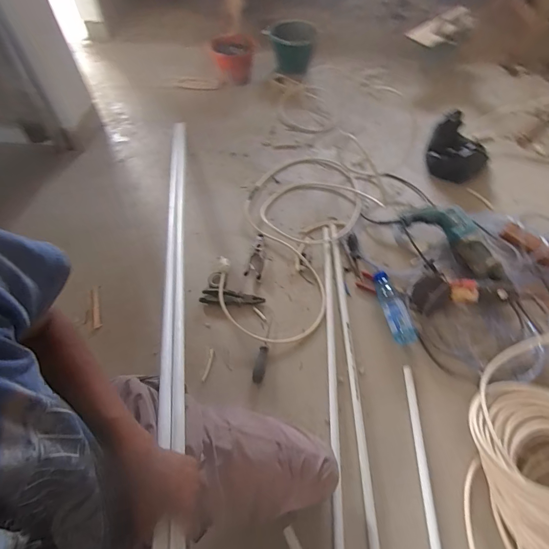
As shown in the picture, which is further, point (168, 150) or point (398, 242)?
point (168, 150)

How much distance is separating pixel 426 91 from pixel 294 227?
1314 millimetres

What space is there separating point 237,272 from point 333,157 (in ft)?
2.205

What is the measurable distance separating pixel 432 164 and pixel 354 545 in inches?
48.61

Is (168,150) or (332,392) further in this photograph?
(168,150)

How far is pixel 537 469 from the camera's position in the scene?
750 mm

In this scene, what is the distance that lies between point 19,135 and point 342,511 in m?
1.686

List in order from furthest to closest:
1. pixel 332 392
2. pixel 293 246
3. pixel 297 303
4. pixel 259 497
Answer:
1. pixel 293 246
2. pixel 297 303
3. pixel 332 392
4. pixel 259 497

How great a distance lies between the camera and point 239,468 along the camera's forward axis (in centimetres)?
56.4

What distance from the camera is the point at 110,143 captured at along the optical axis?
1.389 meters

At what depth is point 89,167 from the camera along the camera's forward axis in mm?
1283

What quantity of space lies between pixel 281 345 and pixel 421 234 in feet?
2.009

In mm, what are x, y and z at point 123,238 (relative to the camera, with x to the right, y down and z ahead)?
(-511, -122, 1139)

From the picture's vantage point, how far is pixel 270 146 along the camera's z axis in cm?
141.7

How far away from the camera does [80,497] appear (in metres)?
0.323

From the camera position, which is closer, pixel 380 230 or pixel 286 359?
pixel 286 359

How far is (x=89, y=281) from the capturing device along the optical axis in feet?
3.324

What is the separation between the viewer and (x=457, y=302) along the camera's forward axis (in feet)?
3.143

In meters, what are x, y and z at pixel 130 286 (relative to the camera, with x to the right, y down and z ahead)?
(-0.446, 0.037, 1.041)

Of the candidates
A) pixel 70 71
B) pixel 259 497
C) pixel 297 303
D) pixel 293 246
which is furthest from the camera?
pixel 70 71

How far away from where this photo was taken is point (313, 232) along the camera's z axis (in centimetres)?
114.5

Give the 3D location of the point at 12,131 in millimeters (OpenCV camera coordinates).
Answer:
(-1029, -561, 1324)

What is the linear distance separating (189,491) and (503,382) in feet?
2.601
